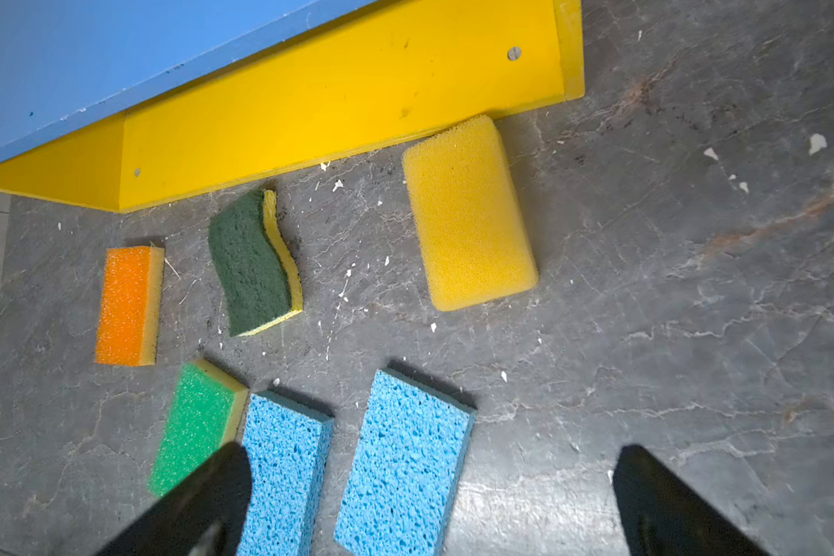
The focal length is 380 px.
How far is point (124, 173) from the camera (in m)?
0.433
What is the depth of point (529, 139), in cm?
26.8
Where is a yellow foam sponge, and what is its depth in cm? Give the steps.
Position in the image: (468, 214)
Edge pixels: (442, 131), (488, 300)
Apparent size = sqrt((488 - 442)^2 + (300 - 131)^2) = 175 px
True size ≈ 11.4 cm
Distance from the camera = focal length * true size / apparent size = 380 * 11.4 / 175 = 24.8 cm
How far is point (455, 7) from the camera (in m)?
0.290
